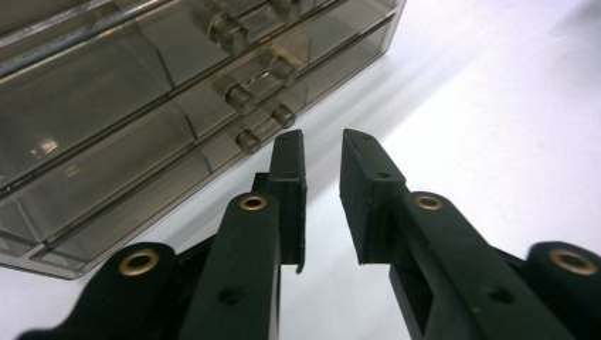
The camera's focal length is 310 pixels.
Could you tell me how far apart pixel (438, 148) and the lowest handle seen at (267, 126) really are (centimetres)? about 10.8 centimetres
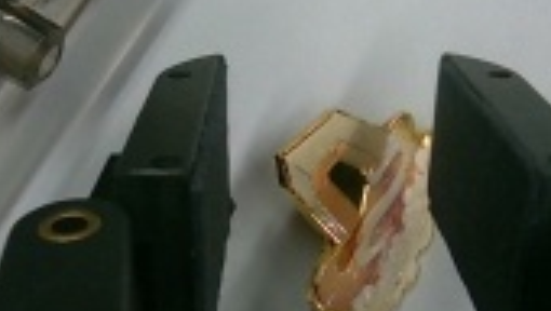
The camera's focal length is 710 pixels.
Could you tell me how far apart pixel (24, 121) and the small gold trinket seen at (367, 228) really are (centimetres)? about 5.9 centimetres
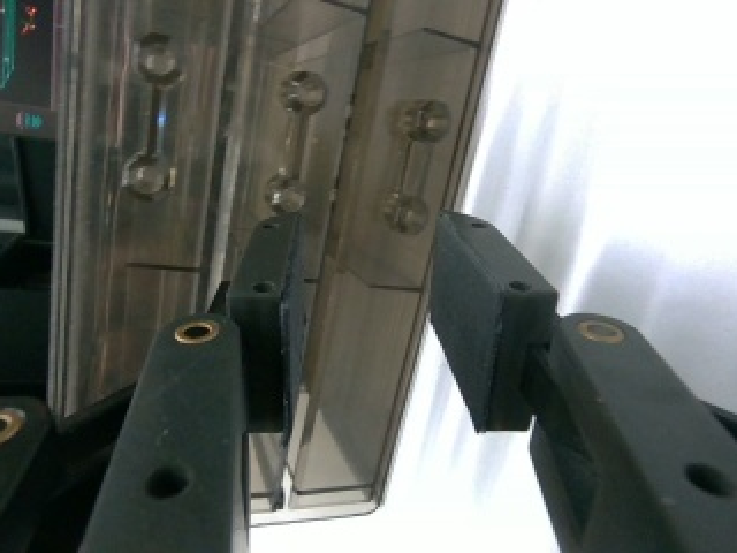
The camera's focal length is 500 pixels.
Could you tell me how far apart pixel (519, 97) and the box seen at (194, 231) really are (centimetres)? about 9.1 centimetres
